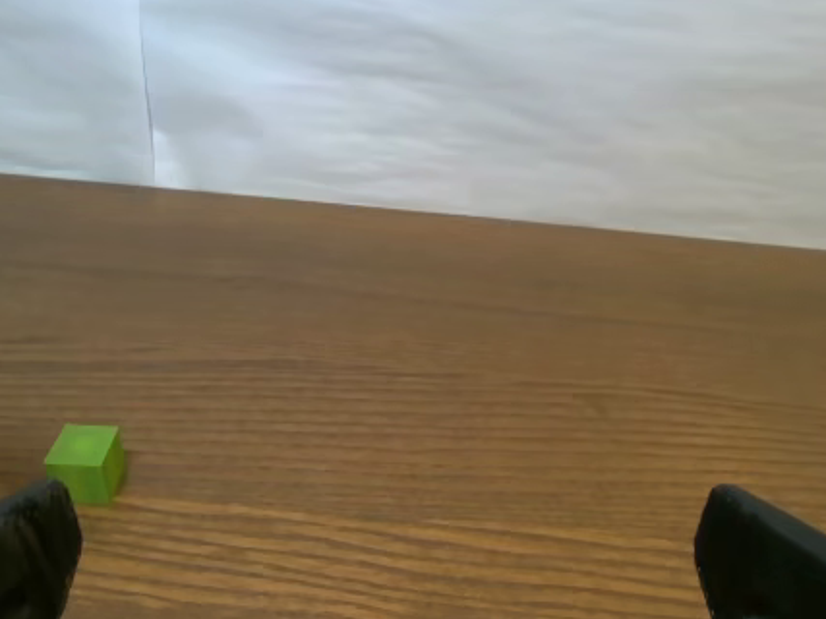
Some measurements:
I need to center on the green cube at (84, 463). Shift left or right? left
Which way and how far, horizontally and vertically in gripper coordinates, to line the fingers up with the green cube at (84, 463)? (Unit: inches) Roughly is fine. left: 6 in; down: 5 in
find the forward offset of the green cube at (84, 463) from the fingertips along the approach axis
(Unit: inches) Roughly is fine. 6 in
